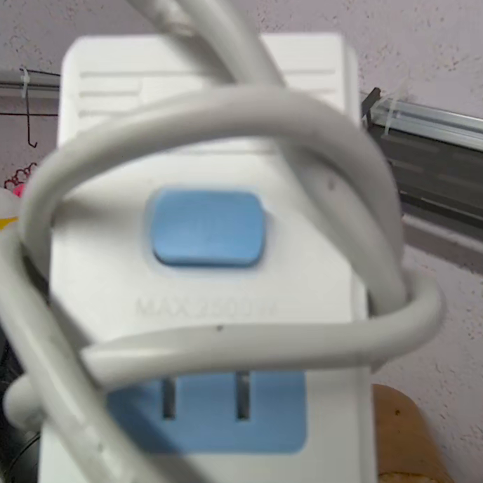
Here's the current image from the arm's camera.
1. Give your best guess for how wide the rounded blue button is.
Approximately 1.3 cm.
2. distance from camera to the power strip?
Approximately 8.0 cm.
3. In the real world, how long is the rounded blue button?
Approximately 2.0 cm.
